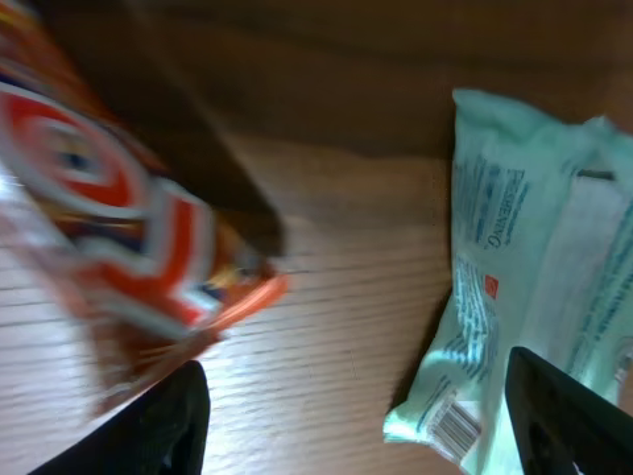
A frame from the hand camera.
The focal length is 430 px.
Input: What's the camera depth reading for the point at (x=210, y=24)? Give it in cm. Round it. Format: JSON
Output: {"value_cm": 10}
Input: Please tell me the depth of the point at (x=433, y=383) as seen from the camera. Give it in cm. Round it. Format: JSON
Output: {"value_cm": 15}
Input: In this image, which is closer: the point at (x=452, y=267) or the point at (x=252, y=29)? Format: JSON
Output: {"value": "point at (x=252, y=29)"}
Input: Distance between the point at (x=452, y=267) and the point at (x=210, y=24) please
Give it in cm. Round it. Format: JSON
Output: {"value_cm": 10}
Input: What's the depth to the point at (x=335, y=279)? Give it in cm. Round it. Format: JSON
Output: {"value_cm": 14}
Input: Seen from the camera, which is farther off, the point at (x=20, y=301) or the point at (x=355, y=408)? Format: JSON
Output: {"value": "point at (x=355, y=408)"}
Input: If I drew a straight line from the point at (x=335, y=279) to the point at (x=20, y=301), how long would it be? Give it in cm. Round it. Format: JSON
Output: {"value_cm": 9}
